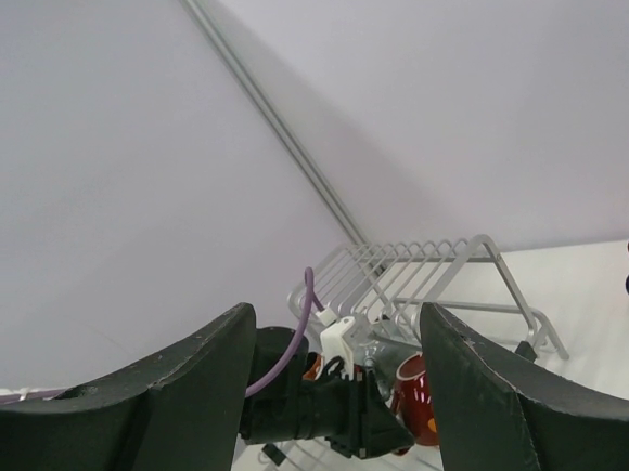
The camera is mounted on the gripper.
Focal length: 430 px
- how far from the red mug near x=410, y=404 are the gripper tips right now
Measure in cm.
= 41.2
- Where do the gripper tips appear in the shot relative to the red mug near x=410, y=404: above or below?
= above
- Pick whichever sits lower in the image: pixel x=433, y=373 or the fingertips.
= pixel x=433, y=373
